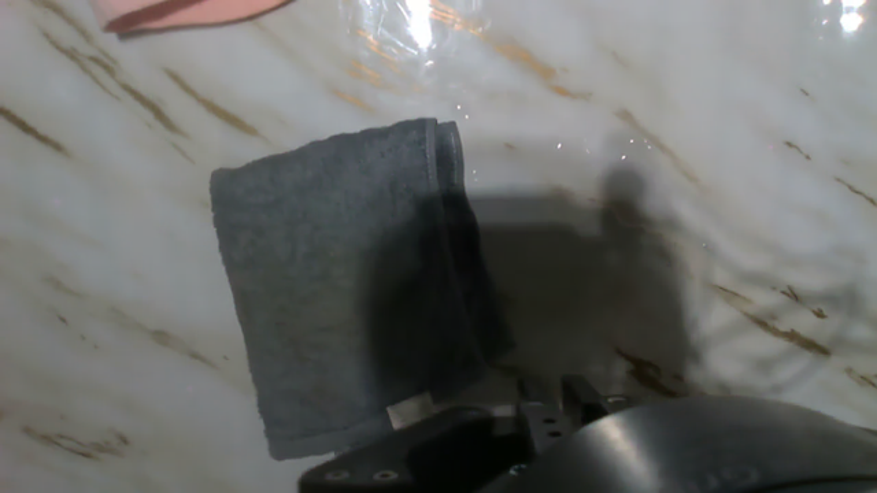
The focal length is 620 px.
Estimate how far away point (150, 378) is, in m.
0.440
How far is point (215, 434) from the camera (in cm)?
45.2
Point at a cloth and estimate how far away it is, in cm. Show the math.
Pixel: (336, 274)
Edges: (324, 139), (392, 403)
Apparent size = √((392 − 324)² + (403 − 139)²) = 273 px
Real size ≈ 17.9 cm
Depth = focal length × real size / apparent size = 620 × 17.9 / 273 = 40.7 cm
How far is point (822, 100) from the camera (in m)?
0.408
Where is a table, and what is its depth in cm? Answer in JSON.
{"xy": [110, 343], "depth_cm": 43.2}
